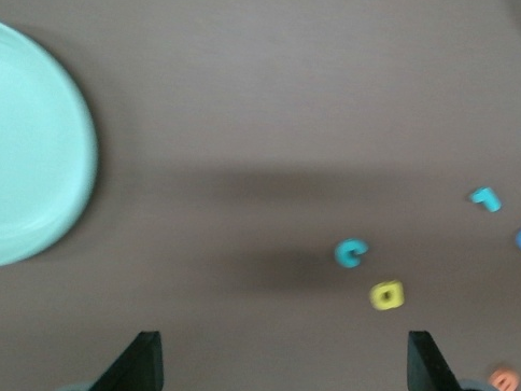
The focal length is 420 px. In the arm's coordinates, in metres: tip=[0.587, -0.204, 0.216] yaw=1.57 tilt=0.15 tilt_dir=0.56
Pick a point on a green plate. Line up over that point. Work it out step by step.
Green plate: pixel (30, 135)
Spot straight below the gripper: (281, 199)
Error right in the picture ≈ -0.204 m
Error up in the picture ≈ 0.065 m
Picture right, in the arm's axes = (cos(yaw), sin(yaw)) = (cos(1.57), sin(1.57)) = (0.001, 1.000)
Picture up, in the arm's axes = (-sin(yaw), cos(yaw)) = (-1.000, 0.001)
Move = error right × picture right + error up × picture up = -0.204 × (0.001, 1.000) + 0.065 × (-1.000, 0.001) = (-0.065, -0.204) m
Goal = tip + move = (0.587, -0.204) + (-0.065, -0.204) = (0.522, -0.408) m
Length of the move = √((-0.065)² + (-0.204)²) = 0.214 m
Lined up to begin with (within 0.02 m)? 0.214 ≥ 0.02, so no
